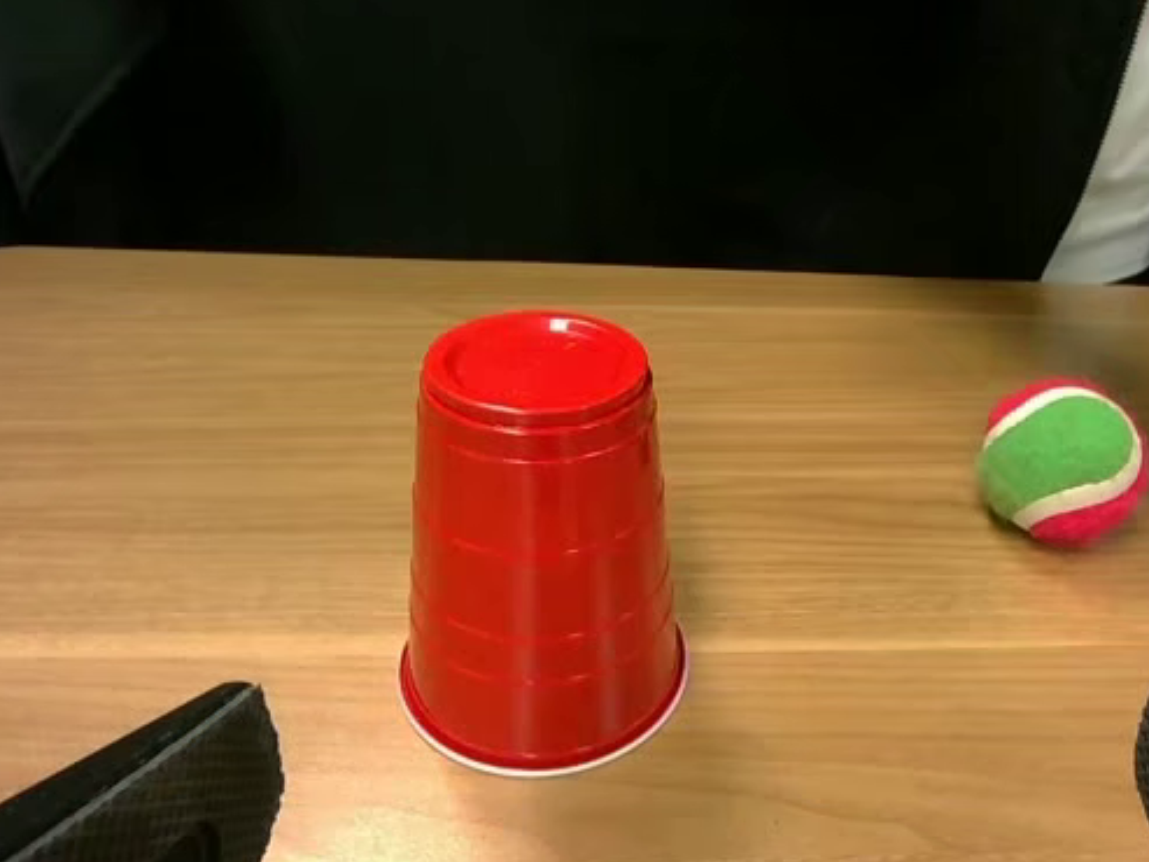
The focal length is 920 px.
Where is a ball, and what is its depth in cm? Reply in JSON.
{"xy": [1063, 462], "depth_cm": 35.0}
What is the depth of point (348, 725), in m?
0.28
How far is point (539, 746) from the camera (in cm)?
26.4
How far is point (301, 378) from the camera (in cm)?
45.6
